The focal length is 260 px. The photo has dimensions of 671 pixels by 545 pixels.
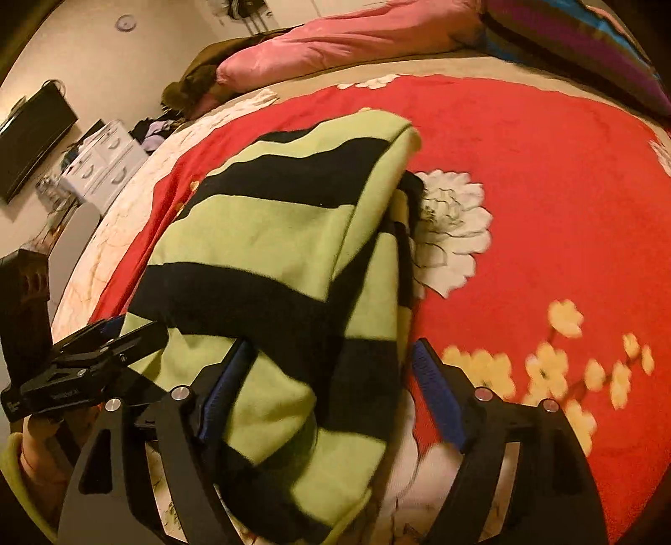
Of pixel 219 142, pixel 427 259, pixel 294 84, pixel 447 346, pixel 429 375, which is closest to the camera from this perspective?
pixel 429 375

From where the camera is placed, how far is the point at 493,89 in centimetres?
21.6

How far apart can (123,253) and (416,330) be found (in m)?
0.464

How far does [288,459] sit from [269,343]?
54 mm

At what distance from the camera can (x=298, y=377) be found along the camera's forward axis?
0.094 m

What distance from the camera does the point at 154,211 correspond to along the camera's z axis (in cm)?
31.0

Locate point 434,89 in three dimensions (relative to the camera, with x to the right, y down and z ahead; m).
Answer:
(0.128, -0.237, 0.244)

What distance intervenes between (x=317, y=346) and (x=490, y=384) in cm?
8.1

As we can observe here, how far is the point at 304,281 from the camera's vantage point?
0.102 meters

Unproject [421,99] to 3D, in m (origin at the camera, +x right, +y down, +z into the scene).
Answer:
(0.103, -0.208, 0.237)

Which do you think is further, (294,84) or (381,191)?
(294,84)

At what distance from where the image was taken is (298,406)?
9.0cm

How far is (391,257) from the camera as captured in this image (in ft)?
0.361

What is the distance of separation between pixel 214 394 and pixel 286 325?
39mm

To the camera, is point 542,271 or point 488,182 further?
point 488,182

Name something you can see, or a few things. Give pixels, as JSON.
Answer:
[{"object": "dark television", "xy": [35, 138]}]

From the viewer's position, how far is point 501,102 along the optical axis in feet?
0.647

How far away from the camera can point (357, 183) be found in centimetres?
11.1
